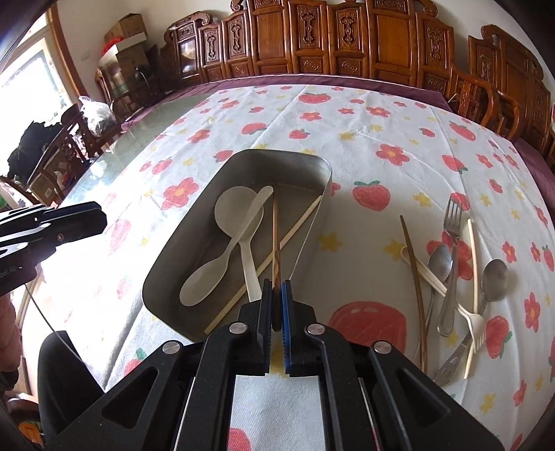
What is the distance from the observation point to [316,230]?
0.192 meters

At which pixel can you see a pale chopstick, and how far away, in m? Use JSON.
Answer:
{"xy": [299, 225], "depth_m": 0.231}

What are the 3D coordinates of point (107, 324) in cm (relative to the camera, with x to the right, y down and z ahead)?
(-22.5, 12.0, 19.8)

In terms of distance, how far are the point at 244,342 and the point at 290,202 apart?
198 mm

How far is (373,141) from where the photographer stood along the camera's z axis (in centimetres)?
31.0

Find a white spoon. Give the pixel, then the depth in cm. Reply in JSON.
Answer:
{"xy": [208, 274], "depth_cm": 20.6}

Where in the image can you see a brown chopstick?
(275, 236)

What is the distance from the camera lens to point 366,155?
0.290 meters

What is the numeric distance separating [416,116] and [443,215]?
30.5 cm

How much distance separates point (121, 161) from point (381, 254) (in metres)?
0.645

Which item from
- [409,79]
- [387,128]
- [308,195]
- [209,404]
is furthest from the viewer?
[409,79]

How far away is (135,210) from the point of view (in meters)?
0.312

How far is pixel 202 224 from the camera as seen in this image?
0.734ft

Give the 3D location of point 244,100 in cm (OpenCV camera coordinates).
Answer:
(-8.7, -37.1, 50.6)

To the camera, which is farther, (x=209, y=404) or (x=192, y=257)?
(x=192, y=257)

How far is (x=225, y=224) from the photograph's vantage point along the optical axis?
0.228m

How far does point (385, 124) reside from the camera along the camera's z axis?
1.115 feet

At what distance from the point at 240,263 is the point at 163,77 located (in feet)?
6.611

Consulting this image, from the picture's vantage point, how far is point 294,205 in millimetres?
250

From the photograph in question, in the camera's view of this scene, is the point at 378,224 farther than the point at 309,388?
Yes

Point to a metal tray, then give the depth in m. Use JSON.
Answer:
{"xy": [180, 239], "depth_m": 0.198}

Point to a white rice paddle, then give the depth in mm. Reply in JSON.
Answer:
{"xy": [232, 208], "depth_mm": 234}
